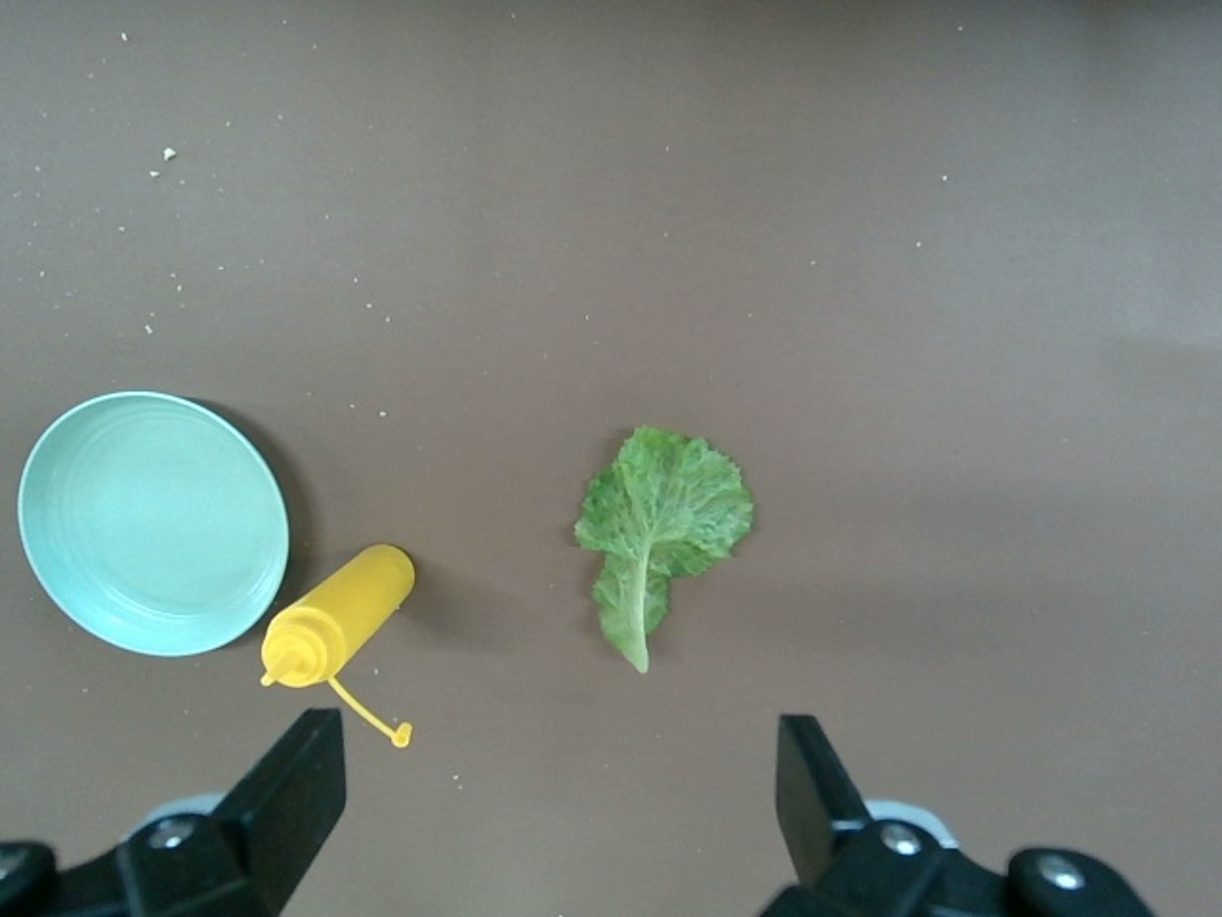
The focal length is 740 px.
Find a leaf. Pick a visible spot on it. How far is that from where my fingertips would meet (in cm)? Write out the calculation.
Where the fingertips would meet: at (567, 730), depth ≈ 16.4 cm
Leaf: at (669, 511), depth ≈ 52.3 cm
Ahead = object depth − fingertip depth = 52.3 − 16.4 = 35.9 cm
Right of the fingertips ≈ 4.9 cm
Down from the fingertips ≈ -2.5 cm
Total distance = √(ahead² + right² + down²) = √(35.9² + 4.9² + (-2.5)²) = 36.3 cm
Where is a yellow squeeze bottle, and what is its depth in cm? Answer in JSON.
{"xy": [319, 631], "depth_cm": 41.0}
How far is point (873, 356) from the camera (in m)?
0.519
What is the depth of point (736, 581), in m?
0.553
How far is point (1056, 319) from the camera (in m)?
0.511
